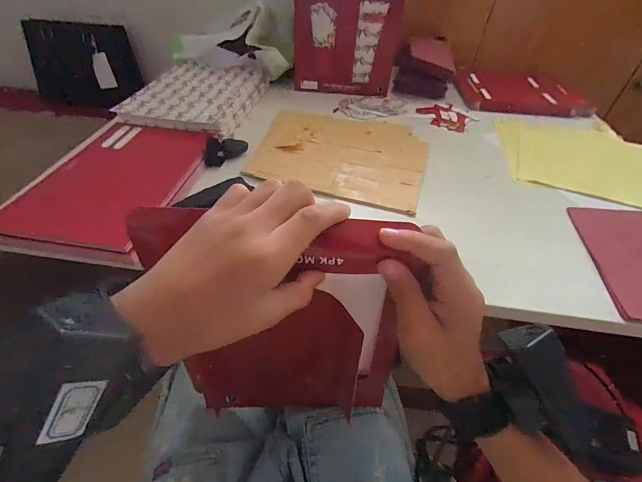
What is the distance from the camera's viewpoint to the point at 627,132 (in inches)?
52.43

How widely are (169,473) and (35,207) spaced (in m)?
0.351

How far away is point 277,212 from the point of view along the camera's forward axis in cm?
18.2

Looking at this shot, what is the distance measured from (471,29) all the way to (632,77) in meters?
0.437

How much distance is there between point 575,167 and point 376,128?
462mm

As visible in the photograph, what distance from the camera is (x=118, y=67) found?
889mm

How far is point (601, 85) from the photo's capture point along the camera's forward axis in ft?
2.835

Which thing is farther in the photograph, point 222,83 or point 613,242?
point 222,83

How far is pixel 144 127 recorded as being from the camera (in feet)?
1.743

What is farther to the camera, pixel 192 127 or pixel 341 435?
pixel 192 127

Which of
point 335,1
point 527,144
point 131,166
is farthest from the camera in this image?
point 527,144

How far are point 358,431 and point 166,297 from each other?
0.945ft

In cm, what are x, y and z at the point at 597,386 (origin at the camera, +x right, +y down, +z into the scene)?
(46.8, 24.6, 55.0)

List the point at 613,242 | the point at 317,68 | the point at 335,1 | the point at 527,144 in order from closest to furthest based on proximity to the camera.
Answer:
the point at 613,242 → the point at 335,1 → the point at 317,68 → the point at 527,144

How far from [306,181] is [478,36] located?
68.2 centimetres

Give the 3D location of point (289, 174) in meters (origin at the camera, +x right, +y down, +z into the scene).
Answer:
(-0.046, -0.097, 0.469)

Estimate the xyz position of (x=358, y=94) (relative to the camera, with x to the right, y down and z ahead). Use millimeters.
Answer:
(80, -314, 696)

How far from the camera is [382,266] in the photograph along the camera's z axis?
0.674 feet

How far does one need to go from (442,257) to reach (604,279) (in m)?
0.298

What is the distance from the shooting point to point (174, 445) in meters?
0.342

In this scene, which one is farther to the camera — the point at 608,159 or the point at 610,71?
the point at 610,71

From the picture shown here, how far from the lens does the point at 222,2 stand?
106.8 cm

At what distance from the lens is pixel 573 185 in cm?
70.9
